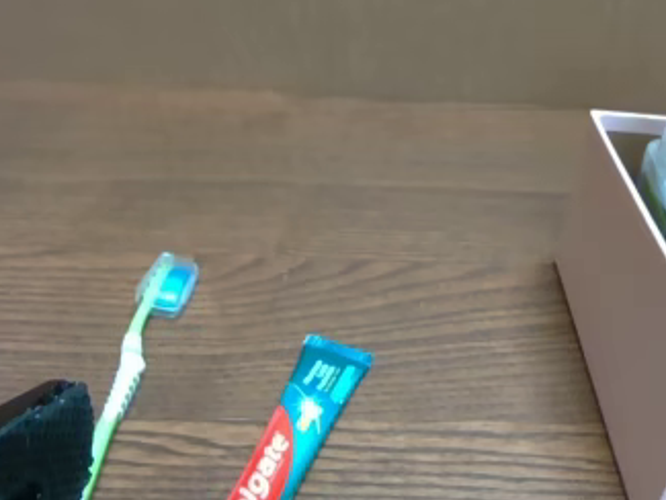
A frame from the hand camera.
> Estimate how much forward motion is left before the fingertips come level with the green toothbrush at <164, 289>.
22.1 centimetres along the approach axis.
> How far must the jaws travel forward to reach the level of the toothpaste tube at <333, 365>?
Still 17.5 centimetres.
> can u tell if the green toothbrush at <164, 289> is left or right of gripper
Confirmed: left.
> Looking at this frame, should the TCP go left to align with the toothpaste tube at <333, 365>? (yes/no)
Yes
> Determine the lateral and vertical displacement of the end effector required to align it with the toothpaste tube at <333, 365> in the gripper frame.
To center the toothpaste tube at <333, 365> on the tool axis, the gripper moves 3.4 centimetres left and 14.3 centimetres down.
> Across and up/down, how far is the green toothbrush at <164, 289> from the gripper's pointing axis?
The gripper should go 12.8 centimetres left and 13.2 centimetres down.
